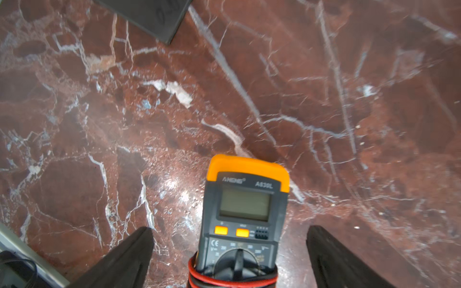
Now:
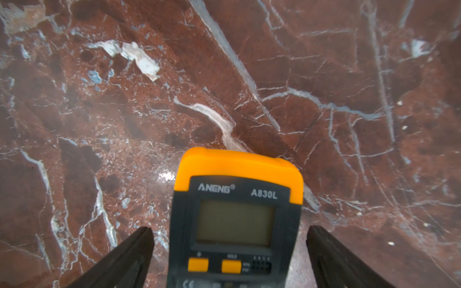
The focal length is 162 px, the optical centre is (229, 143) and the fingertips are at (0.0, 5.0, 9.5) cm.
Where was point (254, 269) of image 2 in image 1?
[257, 235]
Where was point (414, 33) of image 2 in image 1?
[364, 81]
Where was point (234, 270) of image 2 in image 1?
[244, 235]
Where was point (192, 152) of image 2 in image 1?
[218, 157]
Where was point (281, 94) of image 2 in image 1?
[276, 119]
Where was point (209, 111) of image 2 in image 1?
[226, 130]
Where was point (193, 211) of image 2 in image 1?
[219, 194]
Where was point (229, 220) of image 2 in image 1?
[241, 202]
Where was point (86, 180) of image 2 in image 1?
[134, 177]
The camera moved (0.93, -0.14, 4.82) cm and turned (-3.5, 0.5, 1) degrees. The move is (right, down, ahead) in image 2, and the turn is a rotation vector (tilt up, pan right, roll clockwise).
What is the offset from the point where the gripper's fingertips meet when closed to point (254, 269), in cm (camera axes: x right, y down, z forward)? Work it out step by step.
In image 1: (257, 235)
Lens distortion: small
With the camera's turn undone = (257, 235) rotated by (3.5, -0.5, -1) degrees = (256, 222)
Disparity in y = 222 - 269 = -47 px
Pixels from centre = 222 - 143 = 79 px
Depth = (focal length * move down - pixels from centre * move ahead) / disparity = (162 * (-0.14) - 79 * 4.82) / (-47) = (-22.68 - 380.78) / (-47) = -403.46 / (-47) = 8.6 cm
Right of the camera ≈ 1.3 cm
Down from the camera ≈ 6.3 cm
Offset = (right, down, depth) - fingertips = (1.3, 6.3, 8.6) - (0.0, 5.0, 9.5) = (1.3, 1.3, -0.9) cm
Between the fingers? yes
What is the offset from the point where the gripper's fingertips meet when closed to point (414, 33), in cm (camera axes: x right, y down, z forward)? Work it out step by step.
In image 1: (364, 81)
Lens distortion: small
With the camera's turn undone = (364, 81) rotated by (3.5, -0.5, -1) degrees = (364, 67)
Disparity in x = 364 - 414 = -50 px
Pixels from centre = 364 - 229 = 135 px
Depth = (focal length * move right - pixels from centre * move ahead) / disparity = (162 * 0.93 - 135 * 4.82) / (-50) = (150.66 - 650.7) / (-50) = -500.04 / (-50) = 10.0 cm
Right of the camera ≈ 11.4 cm
Down from the camera ≈ -6.3 cm
Offset = (right, down, depth) - fingertips = (11.4, -6.3, 10.0) - (0.0, 5.0, 9.5) = (11.4, -11.3, 0.5) cm
Between the fingers? no
